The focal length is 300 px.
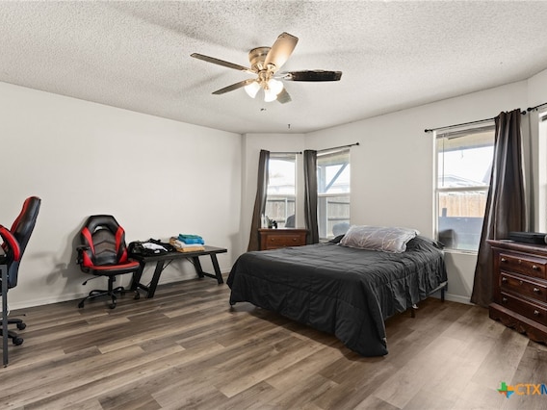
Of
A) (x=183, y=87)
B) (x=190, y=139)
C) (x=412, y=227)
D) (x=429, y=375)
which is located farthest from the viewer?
(x=190, y=139)

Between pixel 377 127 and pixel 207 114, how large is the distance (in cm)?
264

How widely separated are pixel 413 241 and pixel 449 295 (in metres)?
0.92

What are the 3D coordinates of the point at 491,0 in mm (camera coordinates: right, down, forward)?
(1488, -1397, 2047)

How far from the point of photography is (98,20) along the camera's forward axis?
2278 millimetres

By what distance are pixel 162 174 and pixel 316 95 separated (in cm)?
264

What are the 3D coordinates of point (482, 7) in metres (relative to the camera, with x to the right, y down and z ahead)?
(1.47, -1.39, 2.11)

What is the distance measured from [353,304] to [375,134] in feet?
10.2

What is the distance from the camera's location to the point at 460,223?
12.8ft

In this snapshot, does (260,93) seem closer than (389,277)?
No

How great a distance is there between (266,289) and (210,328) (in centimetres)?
68

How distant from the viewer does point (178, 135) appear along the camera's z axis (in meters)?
4.90

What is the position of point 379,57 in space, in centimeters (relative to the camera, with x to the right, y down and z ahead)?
(100, -139, 281)

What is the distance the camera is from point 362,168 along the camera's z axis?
4.85 metres

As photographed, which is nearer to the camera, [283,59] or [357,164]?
[283,59]

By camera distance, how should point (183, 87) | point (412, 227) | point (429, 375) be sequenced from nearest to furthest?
point (429, 375) → point (183, 87) → point (412, 227)

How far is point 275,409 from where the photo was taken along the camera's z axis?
5.78 feet

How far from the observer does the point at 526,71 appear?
312cm

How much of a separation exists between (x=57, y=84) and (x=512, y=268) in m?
5.27

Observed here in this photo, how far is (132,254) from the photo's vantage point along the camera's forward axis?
4.05 meters

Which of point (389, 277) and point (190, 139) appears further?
point (190, 139)

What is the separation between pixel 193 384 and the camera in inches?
79.0

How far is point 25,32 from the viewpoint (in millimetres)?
2430
